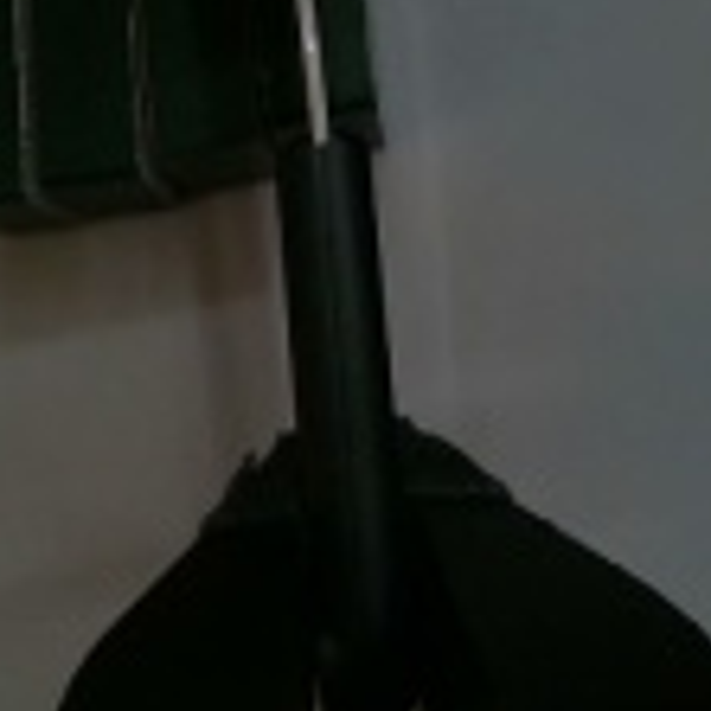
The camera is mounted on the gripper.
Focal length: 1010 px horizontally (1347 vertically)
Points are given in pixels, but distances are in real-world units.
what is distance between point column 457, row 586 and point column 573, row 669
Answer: roughly 1.6 cm
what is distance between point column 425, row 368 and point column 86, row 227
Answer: roughly 8.3 cm
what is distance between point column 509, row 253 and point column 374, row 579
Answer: roughly 12.8 cm
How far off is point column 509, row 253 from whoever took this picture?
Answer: roughly 22.6 cm
